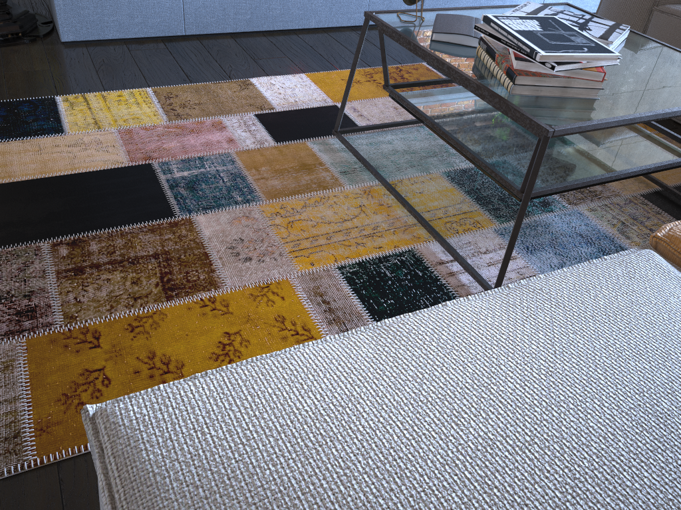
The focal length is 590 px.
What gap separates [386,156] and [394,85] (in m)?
0.21

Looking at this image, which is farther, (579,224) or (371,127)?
(371,127)

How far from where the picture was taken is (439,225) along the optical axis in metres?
1.56

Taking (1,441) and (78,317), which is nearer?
(1,441)

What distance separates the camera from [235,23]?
2568 millimetres

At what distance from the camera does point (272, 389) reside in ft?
2.11

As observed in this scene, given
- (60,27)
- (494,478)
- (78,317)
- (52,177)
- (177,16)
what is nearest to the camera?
(494,478)

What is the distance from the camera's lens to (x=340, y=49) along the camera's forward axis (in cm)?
259

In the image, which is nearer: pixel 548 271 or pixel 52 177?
pixel 548 271

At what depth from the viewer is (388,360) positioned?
2.25ft

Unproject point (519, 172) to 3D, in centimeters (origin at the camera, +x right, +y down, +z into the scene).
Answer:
(44, -21, 144)

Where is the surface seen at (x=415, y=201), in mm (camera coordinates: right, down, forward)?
(210, -160, 1640)

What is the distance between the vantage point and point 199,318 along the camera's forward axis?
1206 mm

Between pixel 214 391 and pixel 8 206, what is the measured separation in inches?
42.8

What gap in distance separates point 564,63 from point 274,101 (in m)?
1.11

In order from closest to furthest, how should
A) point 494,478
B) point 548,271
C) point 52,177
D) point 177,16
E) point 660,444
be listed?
point 494,478
point 660,444
point 548,271
point 52,177
point 177,16

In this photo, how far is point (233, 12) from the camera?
254 cm

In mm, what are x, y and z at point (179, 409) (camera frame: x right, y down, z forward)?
(-169, 158, 616)

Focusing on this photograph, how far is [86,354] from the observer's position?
43.5 inches

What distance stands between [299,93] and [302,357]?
1.63 metres

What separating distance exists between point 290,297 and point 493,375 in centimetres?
68

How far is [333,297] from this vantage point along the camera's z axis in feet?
4.25

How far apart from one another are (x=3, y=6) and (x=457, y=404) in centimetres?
247
